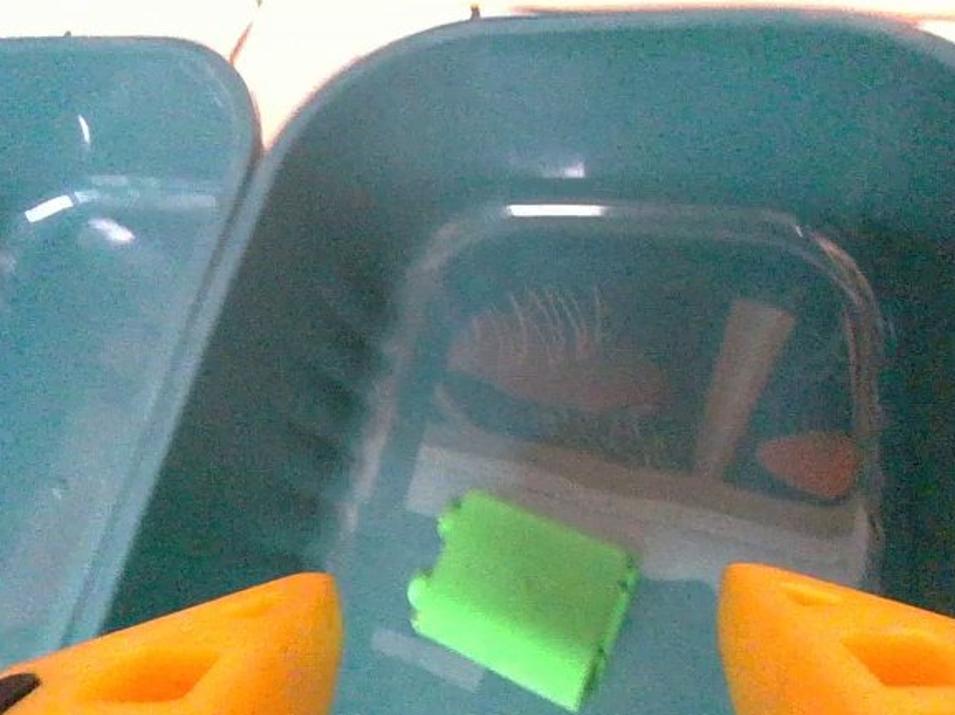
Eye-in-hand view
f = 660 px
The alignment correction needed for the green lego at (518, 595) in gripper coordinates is 0.1 cm left and 3.0 cm down.
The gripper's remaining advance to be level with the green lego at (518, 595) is 3.1 cm.
